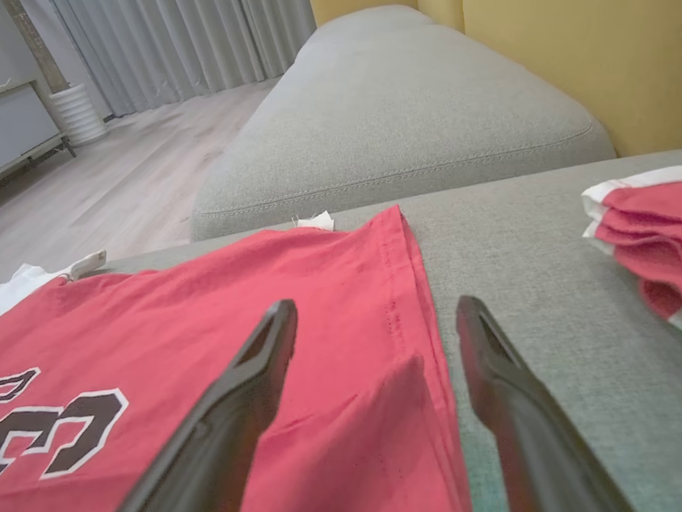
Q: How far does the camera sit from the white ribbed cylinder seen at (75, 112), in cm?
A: about 289.0 cm
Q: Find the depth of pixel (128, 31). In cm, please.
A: about 333.8 cm
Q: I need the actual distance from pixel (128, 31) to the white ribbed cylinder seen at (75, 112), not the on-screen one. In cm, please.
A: about 92.6 cm
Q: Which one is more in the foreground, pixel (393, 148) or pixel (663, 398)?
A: pixel (663, 398)
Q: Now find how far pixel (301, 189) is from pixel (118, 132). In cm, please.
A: about 317.0 cm
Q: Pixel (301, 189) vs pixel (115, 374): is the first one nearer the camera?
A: no
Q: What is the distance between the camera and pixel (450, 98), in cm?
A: about 54.6 cm
